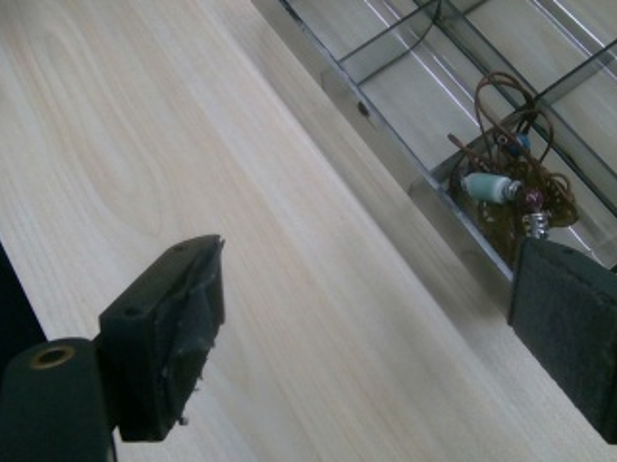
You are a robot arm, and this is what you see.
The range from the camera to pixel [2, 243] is 7.8 inches.
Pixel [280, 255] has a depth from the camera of 7.1 inches.
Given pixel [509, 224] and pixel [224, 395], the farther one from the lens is pixel [224, 395].
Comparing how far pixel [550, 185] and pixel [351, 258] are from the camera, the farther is pixel [351, 258].
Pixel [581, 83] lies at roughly 7.0 inches from the camera.
